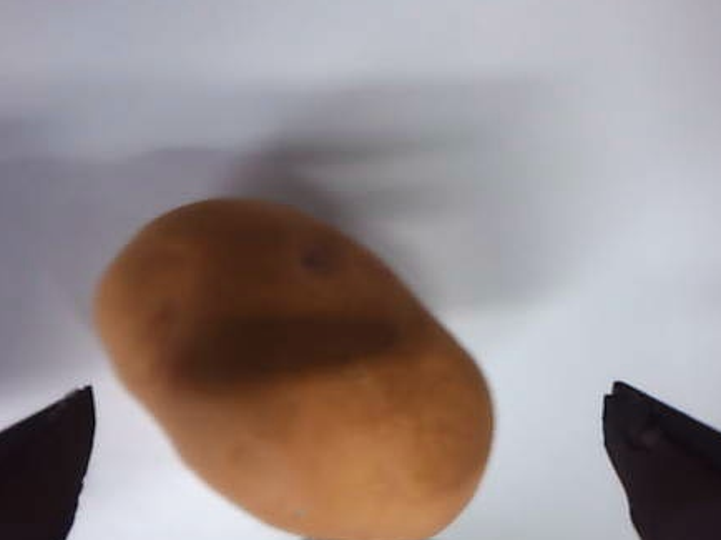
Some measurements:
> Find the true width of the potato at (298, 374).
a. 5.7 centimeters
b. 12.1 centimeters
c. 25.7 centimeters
a.
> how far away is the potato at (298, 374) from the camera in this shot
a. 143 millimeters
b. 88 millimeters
a.
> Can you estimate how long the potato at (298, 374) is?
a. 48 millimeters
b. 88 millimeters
b.
